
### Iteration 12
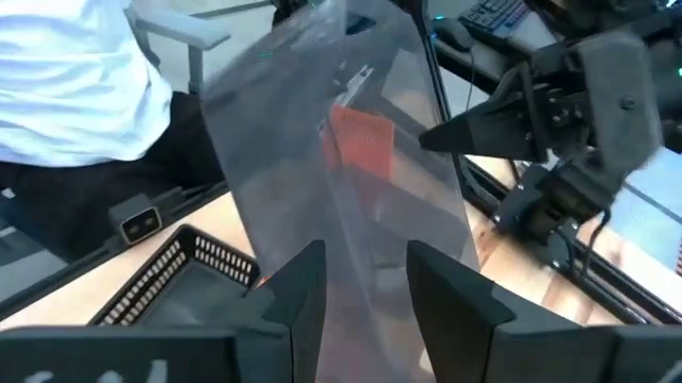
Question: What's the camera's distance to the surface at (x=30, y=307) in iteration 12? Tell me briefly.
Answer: 14.1 inches.


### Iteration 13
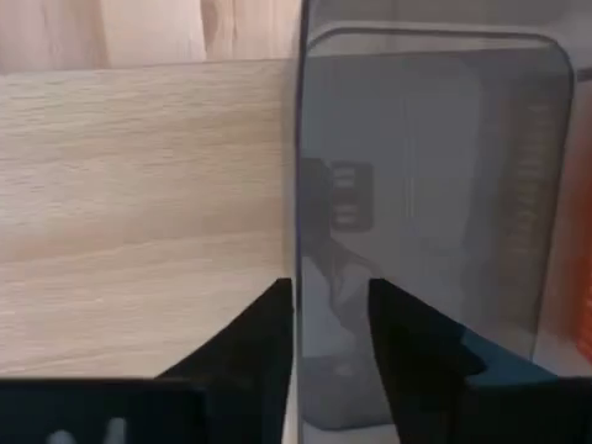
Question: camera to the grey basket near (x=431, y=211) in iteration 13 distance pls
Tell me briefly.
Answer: 6.9 inches, roughly.

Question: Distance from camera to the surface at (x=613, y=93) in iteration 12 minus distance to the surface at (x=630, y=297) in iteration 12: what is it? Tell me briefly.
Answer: Approximately -14.3 inches.

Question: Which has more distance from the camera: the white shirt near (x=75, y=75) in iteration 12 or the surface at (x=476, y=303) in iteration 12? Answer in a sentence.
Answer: The white shirt near (x=75, y=75) in iteration 12 is further.

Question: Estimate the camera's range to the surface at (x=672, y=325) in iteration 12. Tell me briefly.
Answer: 20.0 inches.

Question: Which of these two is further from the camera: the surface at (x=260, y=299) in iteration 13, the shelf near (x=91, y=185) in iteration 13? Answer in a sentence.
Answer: It's the shelf near (x=91, y=185) in iteration 13.

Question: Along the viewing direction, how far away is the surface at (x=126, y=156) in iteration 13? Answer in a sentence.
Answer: It's 5.8 inches away.

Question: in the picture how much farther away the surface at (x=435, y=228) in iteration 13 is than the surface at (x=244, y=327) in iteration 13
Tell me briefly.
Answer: Just about 4.0 inches.

